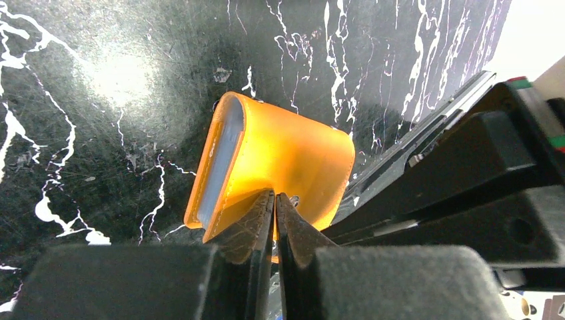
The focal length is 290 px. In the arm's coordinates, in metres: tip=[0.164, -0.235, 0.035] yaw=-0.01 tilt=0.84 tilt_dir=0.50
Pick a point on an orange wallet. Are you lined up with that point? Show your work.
Orange wallet: at (273, 150)
Going straight down, the gripper lands at: (238, 176)
Offset right in the picture ≈ 0.002 m
Offset up in the picture ≈ 0.025 m
Picture right, in the arm's axes = (cos(yaw), sin(yaw)) = (cos(-0.01), sin(-0.01)) = (1.000, -0.010)
Picture up, in the arm's axes = (-sin(yaw), cos(yaw)) = (0.010, 1.000)
Move = offset right × picture right + offset up × picture up = 0.002 × (1.000, -0.010) + 0.025 × (0.010, 1.000) = (0.002, 0.025) m
Goal = tip + move = (0.164, -0.235) + (0.002, 0.025) = (0.166, -0.210) m
Length of the move = √(0.002² + 0.025²) = 0.025 m
Lined up (within 0.02 m)? 0.025 ≥ 0.02, so no
